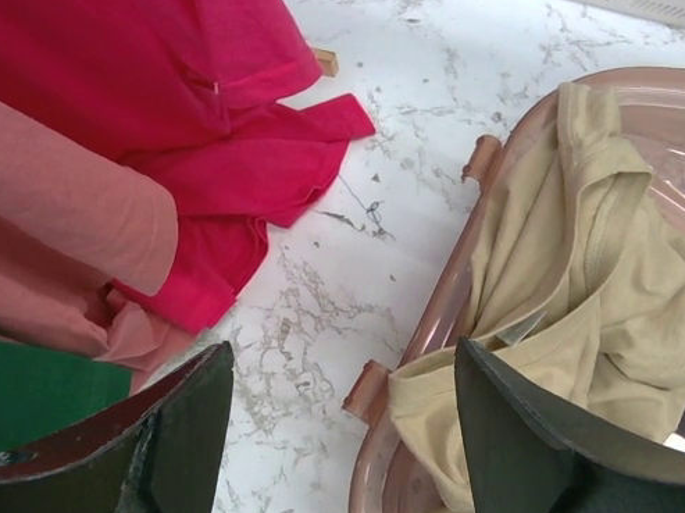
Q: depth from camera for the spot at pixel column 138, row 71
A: roughly 37.1 cm
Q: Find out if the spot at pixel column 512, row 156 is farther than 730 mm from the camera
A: no
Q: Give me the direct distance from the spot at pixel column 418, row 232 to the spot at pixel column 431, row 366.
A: roughly 17.7 cm
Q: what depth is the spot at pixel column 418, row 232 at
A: roughly 48.8 cm
